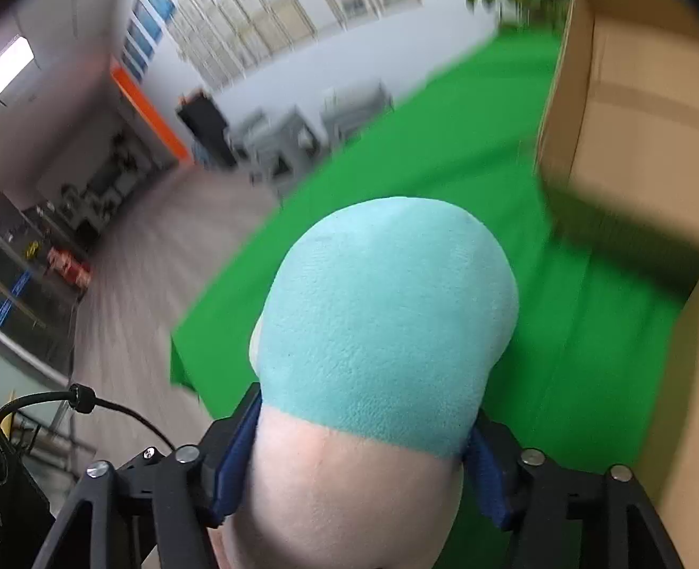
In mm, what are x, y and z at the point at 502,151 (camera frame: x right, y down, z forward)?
(173, -153, 322)

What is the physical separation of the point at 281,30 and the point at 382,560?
230.6cm

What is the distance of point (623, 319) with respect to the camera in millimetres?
163

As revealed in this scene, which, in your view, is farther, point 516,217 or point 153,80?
point 153,80

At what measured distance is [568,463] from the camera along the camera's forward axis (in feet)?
0.45

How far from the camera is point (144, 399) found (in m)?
1.69

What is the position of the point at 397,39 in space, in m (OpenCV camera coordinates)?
(0.219, -1.187, 1.241)

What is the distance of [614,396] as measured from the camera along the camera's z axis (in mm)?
143

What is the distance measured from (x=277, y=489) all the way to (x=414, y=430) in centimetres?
4.1

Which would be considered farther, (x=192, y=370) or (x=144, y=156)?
(x=144, y=156)

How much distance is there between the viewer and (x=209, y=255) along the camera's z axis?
89.71 inches

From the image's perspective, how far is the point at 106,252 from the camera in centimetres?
484.3

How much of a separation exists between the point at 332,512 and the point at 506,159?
0.36 m

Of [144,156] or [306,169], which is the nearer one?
[306,169]

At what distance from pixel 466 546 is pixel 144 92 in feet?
19.18

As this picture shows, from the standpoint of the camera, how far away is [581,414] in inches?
5.91

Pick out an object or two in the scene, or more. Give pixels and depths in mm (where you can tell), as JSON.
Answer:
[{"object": "cardboard box", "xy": [649, 111]}, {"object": "plush toy", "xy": [384, 360], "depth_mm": 83}, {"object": "green tabletop", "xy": [463, 111], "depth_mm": 419}]

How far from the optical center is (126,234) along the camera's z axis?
4567mm
